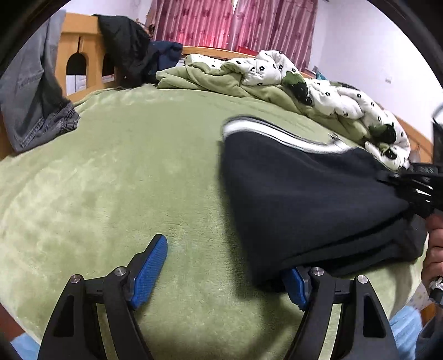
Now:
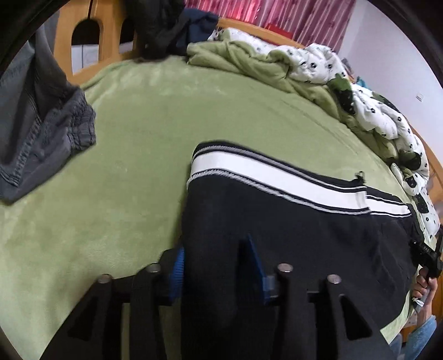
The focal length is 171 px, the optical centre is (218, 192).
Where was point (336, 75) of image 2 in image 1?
[287, 72]
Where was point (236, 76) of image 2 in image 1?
[195, 91]
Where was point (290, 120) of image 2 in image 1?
[230, 109]
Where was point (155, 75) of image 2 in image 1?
[126, 95]
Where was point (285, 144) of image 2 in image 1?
[213, 118]
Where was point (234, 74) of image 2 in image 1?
[193, 90]
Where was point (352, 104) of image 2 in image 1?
[308, 95]
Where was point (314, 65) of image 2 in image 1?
[262, 68]
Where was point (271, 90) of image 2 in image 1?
[224, 96]
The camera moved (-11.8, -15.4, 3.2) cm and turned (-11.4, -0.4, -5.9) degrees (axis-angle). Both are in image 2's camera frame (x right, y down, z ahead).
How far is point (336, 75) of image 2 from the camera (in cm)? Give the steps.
Match in image 1: (287, 72)
Lens distortion: too large to triangulate
Estimated depth: about 49.6 cm
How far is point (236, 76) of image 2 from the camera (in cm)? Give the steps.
Match in image 1: (195, 91)
Lens distortion: too large to triangulate
Estimated depth: about 53.5 cm
